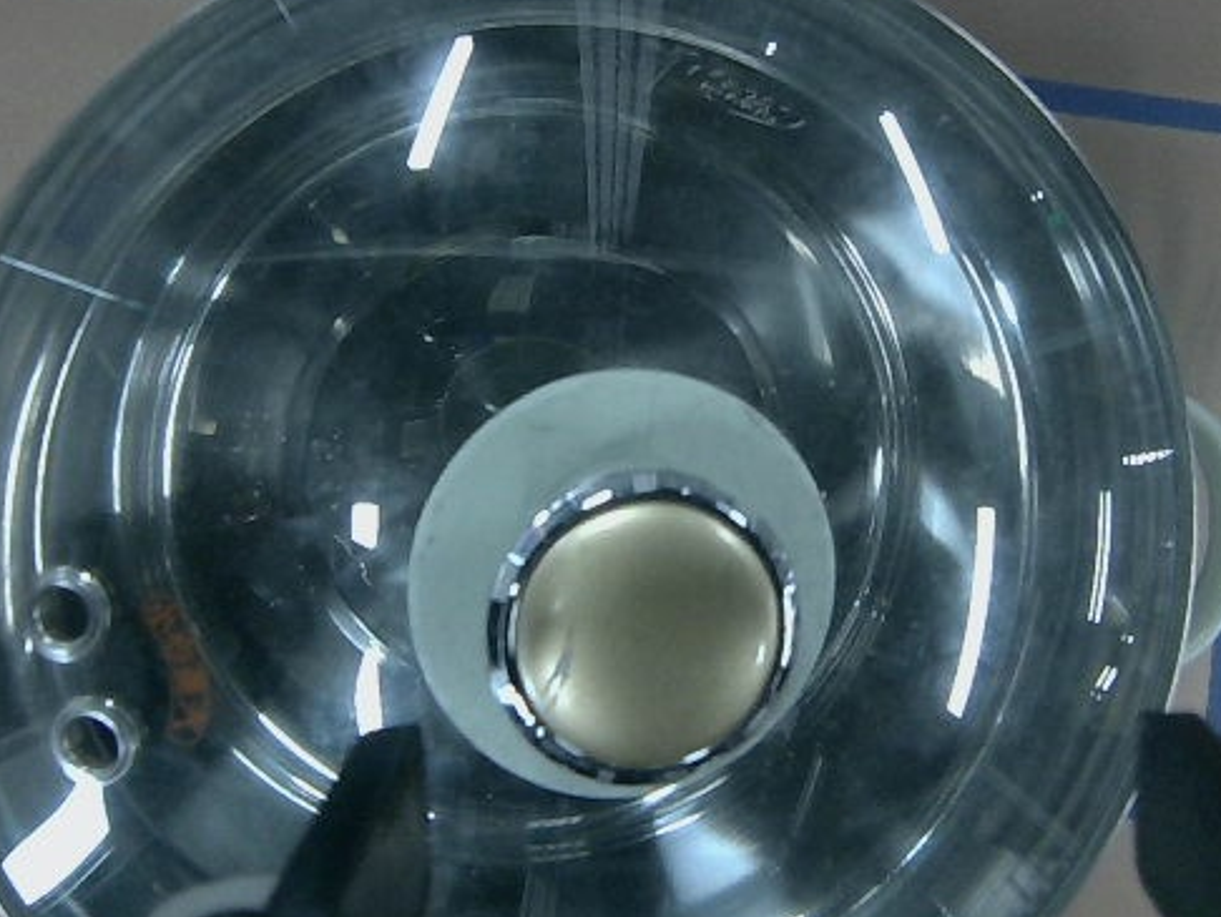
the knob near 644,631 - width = 38 millimeters.
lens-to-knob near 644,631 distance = 161 millimeters.
